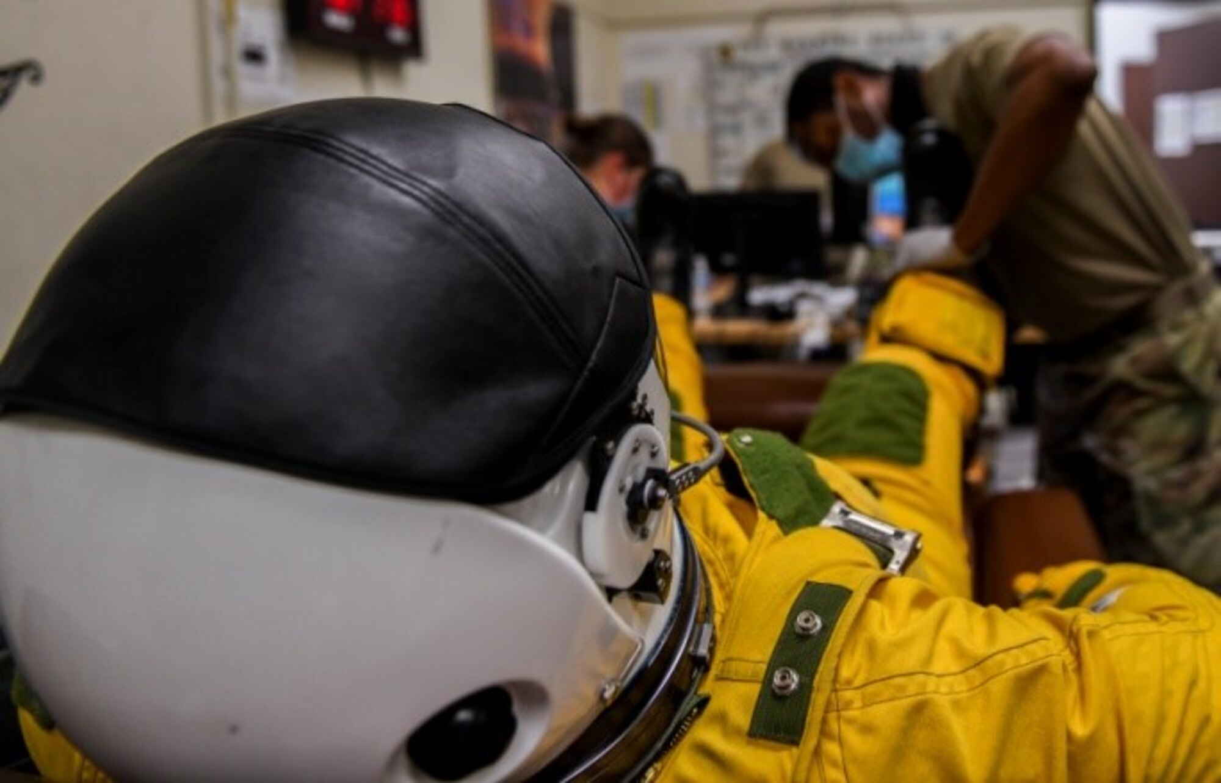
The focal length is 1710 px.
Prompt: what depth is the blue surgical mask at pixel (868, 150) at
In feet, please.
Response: 12.8

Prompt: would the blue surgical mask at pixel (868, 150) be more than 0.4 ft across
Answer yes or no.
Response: yes

